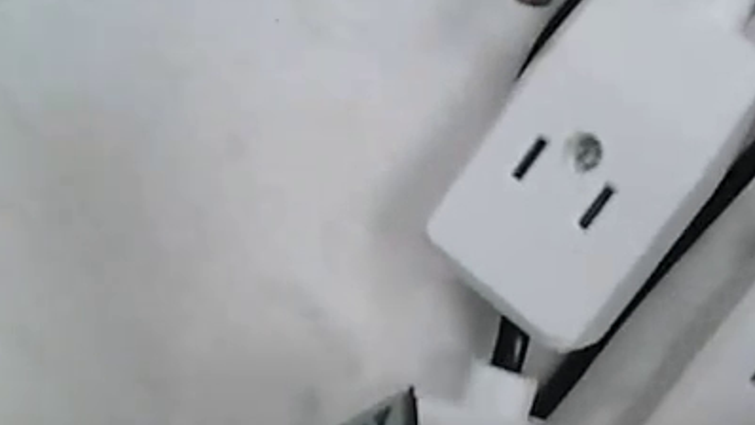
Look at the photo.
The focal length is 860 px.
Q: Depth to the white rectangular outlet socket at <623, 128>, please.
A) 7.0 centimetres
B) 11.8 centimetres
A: B)
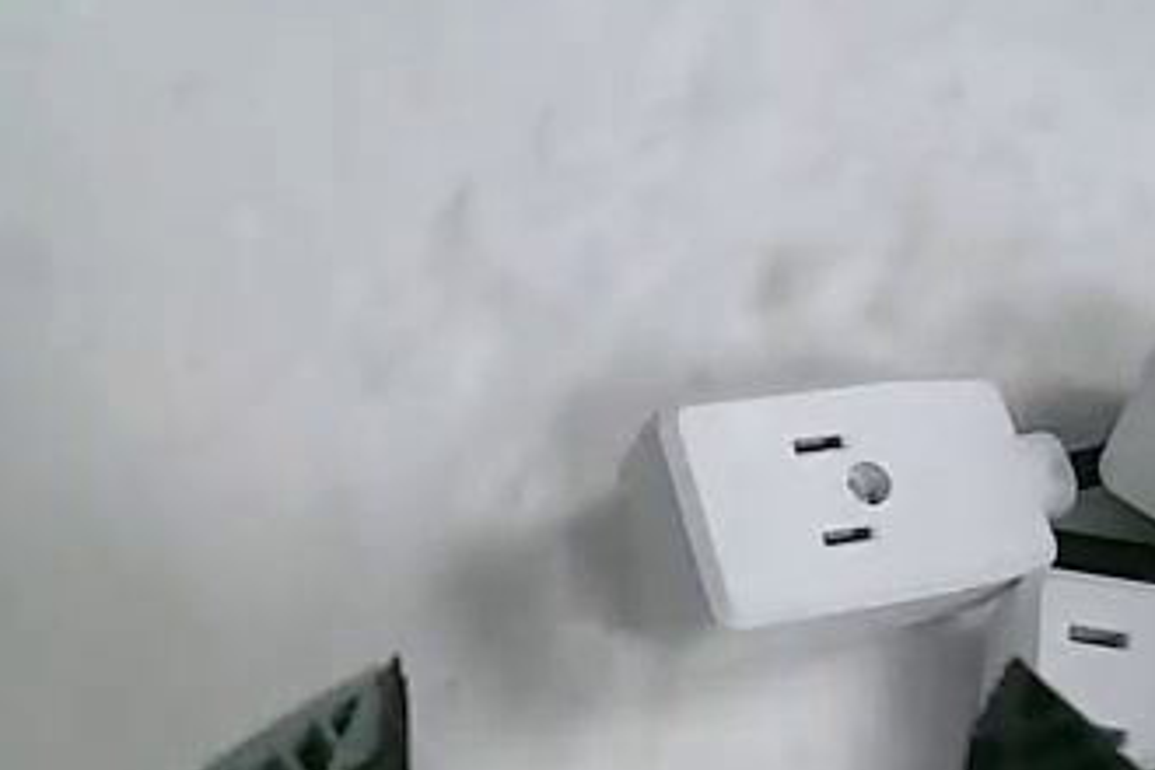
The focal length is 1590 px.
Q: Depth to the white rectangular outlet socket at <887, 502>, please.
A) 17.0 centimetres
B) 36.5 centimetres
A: A)
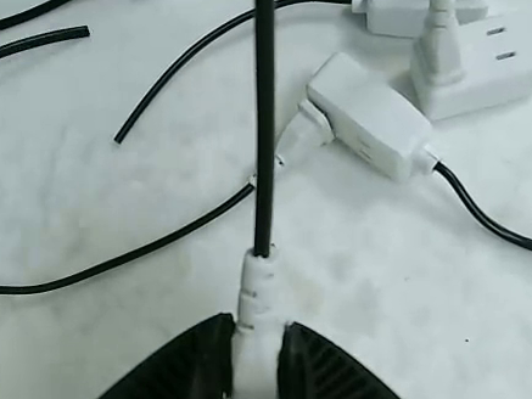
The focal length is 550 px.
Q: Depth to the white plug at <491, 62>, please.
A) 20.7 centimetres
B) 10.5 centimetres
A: A)
